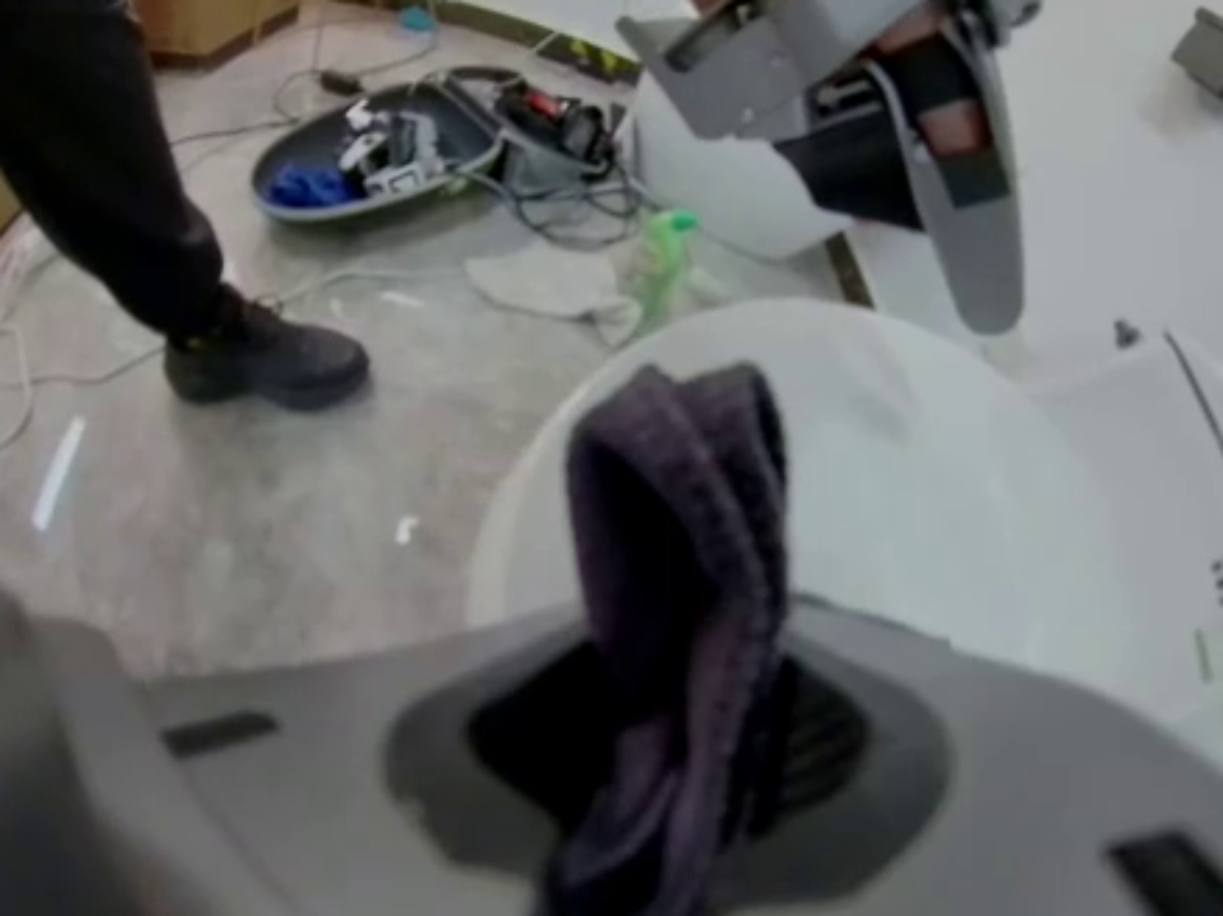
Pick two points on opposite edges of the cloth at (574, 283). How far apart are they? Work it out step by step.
Physical size ≈ 26.4 cm
Edges: (500, 257), (637, 306)
Size in pixels = √((637 - 500)² + (306 - 257)²) = 145 px
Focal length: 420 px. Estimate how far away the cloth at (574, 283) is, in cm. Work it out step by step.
Depth = focal length · physical size / size in pixels = 420 · 26.4 / 145 = 76.5 cm
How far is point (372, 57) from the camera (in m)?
0.86
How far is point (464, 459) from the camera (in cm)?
52.9
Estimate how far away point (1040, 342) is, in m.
0.63
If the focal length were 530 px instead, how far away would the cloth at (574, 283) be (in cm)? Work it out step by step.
Depth = focal length · physical size / size in pixels = 530 · 26.4 / 145 = 96.5 cm
